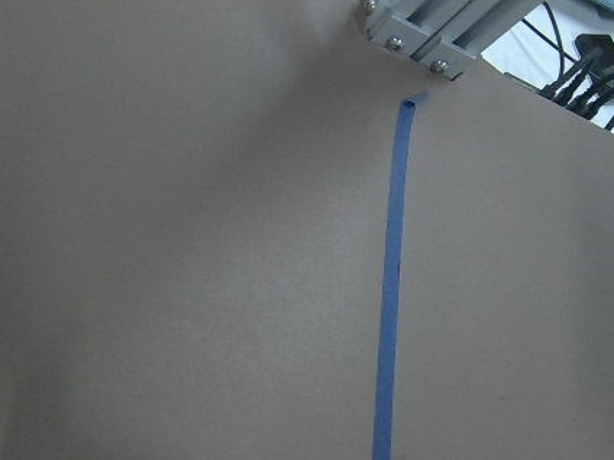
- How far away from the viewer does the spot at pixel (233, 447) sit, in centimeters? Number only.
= 27.2
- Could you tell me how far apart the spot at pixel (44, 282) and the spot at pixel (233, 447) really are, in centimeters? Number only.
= 10.2
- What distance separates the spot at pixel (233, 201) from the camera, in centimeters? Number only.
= 31.7
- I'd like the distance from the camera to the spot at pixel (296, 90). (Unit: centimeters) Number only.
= 36.3
